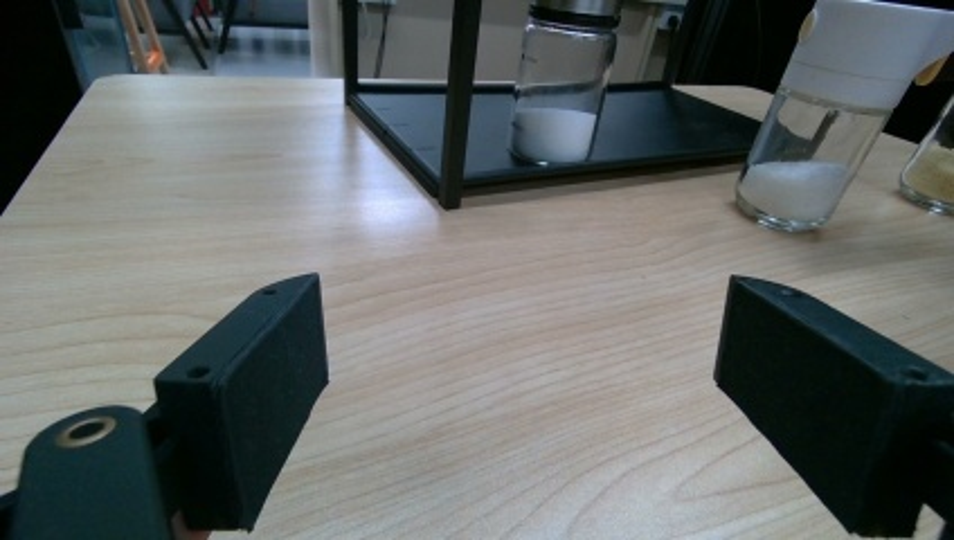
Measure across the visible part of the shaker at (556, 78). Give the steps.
Real size ≈ 5.6 cm
Opposite edges: (517, 73), (606, 86)
Size in pixels = sqrt((606 - 517)^2 + (86 - 73)^2) = 90 px
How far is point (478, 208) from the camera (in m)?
0.287
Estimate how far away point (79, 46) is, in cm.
107.6
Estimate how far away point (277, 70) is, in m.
2.809
